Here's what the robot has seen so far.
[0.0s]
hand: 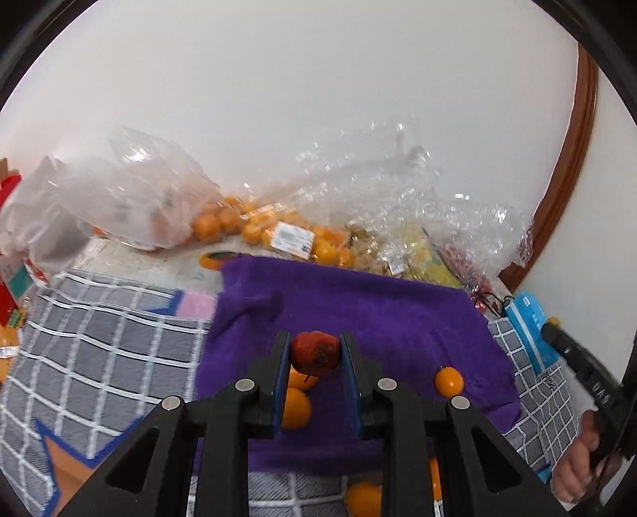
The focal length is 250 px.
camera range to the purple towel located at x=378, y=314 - 29.8 cm
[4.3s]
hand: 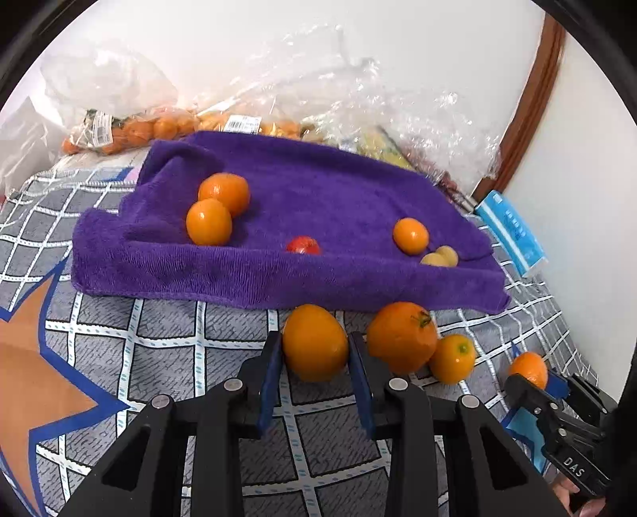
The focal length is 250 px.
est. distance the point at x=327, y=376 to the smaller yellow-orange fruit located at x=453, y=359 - 8.3 cm
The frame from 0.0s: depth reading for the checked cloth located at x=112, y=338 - 16.8 cm
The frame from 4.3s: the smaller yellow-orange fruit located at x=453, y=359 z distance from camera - 12.8 cm
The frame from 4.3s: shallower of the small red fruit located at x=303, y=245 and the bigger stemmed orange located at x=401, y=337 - The bigger stemmed orange
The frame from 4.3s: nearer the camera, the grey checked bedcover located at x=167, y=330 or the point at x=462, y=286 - The grey checked bedcover located at x=167, y=330
